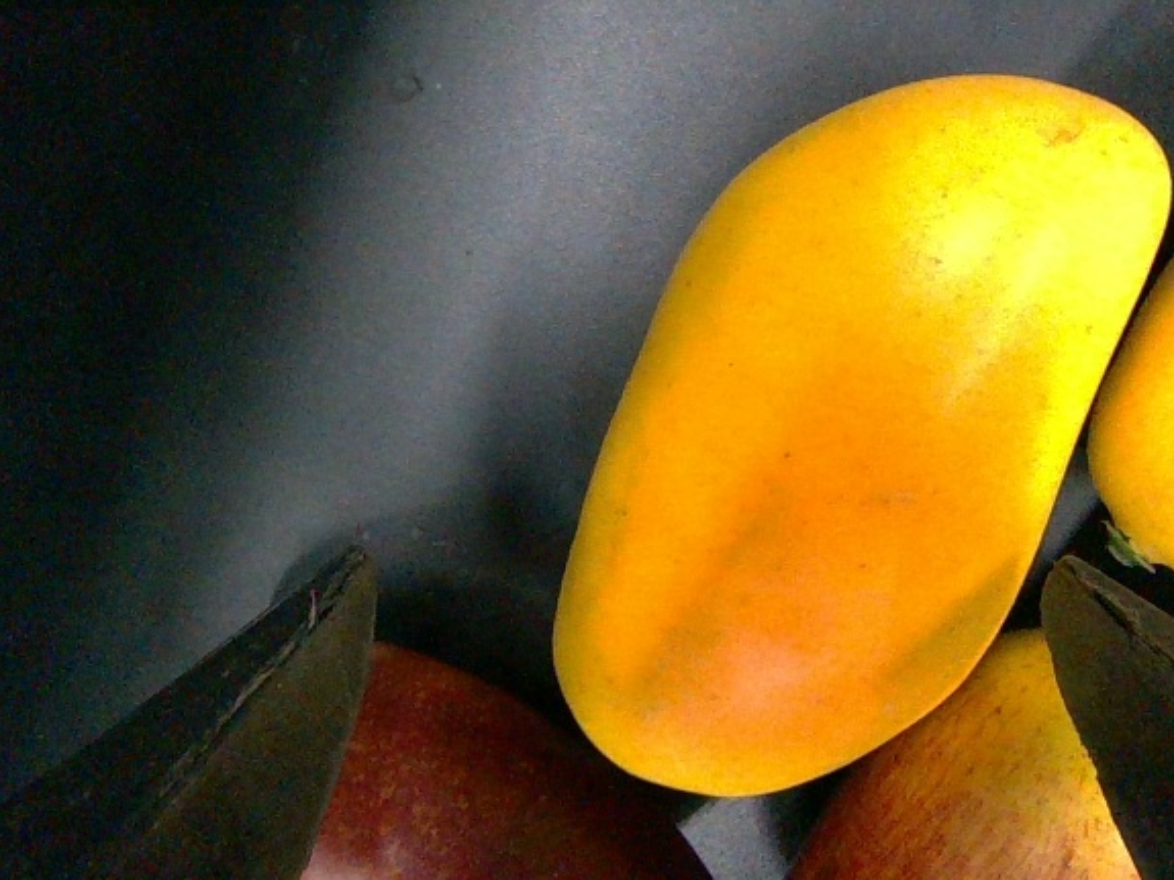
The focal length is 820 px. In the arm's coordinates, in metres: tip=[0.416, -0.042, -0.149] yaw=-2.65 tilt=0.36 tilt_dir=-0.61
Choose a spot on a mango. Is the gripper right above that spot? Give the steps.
Mango: pixel (864, 431)
Where the gripper would land: (705, 580)
Gap right in the picture ≈ 0.018 m
Gap up in the picture ≈ 0.020 m
Picture right, in the arm's axes = (cos(yaw), sin(yaw)) = (cos(-2.65), sin(-2.65)) = (-0.882, -0.472)
Picture up, in the arm's axes = (-sin(yaw), cos(yaw)) = (0.472, -0.882)
Move = gap right × picture right + gap up × picture up = 0.018 × (-0.882, -0.472) + 0.020 × (0.472, -0.882) = (-0.006, -0.026) m
Target = tip + move = (0.416, -0.042) + (-0.006, -0.026) = (0.410, -0.068) m
Length of the move = √((-0.006)² + (-0.026)²) = 0.027 m
Lined up (within 0.02 m)? 0.027 ≥ 0.02, so no
